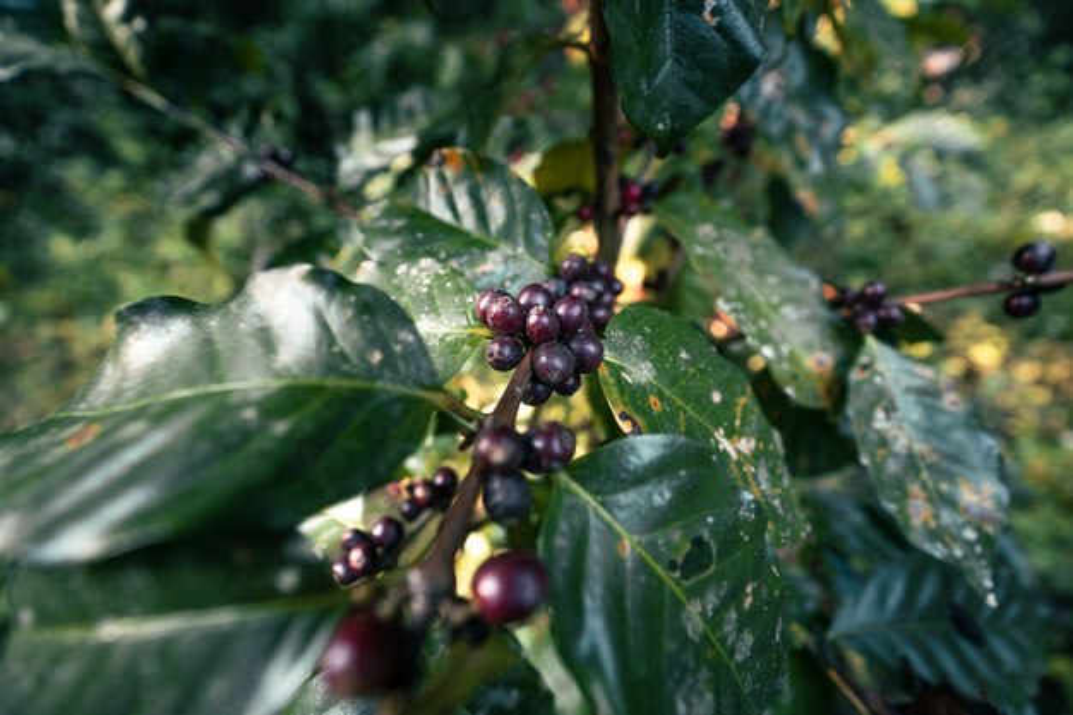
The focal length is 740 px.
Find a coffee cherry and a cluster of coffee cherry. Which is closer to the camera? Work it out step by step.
Coffee cherry: at (367, 655), depth ≈ 11.4 cm
Cluster of coffee cherry: at (551, 326), depth ≈ 17.7 cm
Comparison: 11.4 < 17.7
Closer to the camera: coffee cherry
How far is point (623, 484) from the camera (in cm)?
15.6
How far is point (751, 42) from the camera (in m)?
0.188
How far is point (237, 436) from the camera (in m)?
0.133
